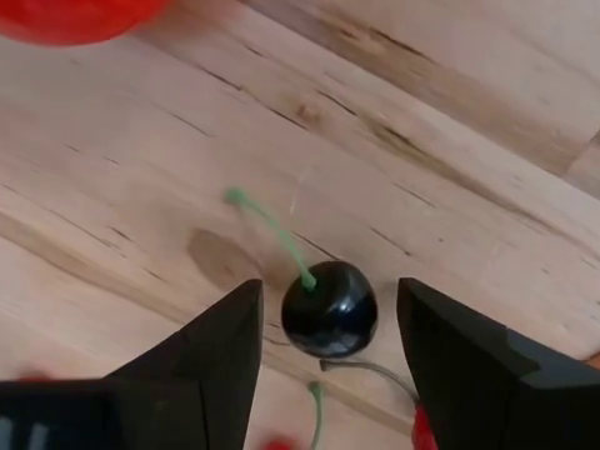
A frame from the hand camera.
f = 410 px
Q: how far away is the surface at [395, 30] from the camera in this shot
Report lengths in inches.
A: 3.4 in
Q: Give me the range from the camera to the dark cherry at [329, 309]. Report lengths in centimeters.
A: 10.4 cm
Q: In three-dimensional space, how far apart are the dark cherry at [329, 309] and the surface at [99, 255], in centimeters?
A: 7.5 cm
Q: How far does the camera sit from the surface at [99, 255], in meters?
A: 0.126 m
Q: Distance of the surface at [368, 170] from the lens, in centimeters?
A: 10.0 cm
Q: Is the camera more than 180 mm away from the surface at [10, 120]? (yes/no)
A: No
